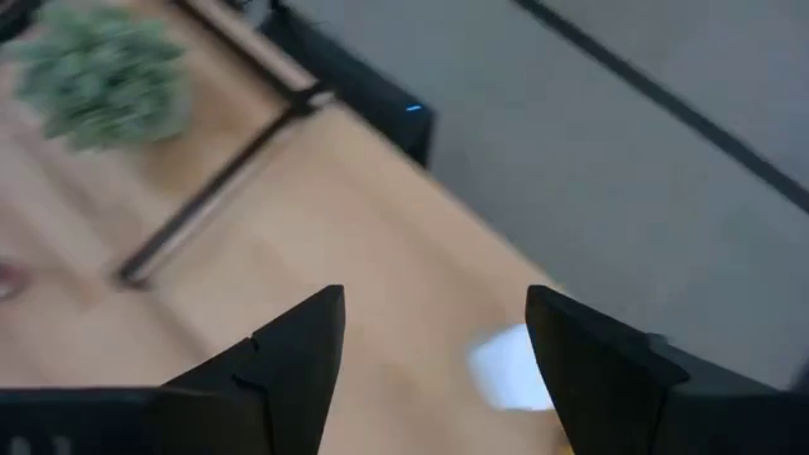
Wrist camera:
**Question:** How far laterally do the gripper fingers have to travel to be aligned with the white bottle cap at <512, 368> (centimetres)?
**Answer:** 6.6 cm to the right.

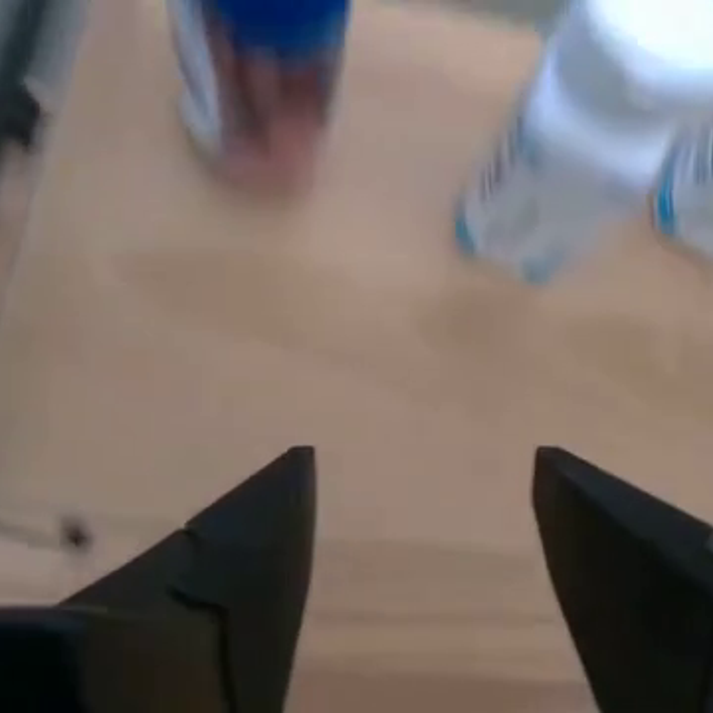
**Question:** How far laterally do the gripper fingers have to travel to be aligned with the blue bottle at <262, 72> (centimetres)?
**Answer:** 3.6 cm to the left.

